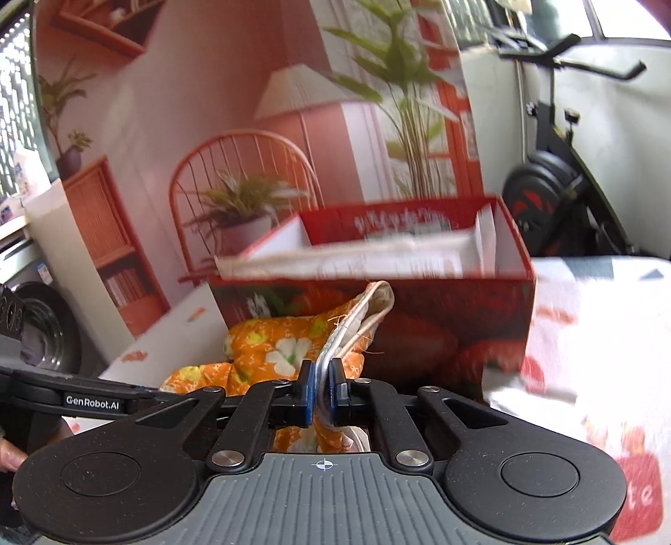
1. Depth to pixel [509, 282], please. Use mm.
191 mm
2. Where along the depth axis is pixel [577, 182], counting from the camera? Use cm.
64.1 cm
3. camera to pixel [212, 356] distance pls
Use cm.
42.9 cm
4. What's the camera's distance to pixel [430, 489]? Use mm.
47 mm
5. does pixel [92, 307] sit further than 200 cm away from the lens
No
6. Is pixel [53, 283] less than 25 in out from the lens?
No
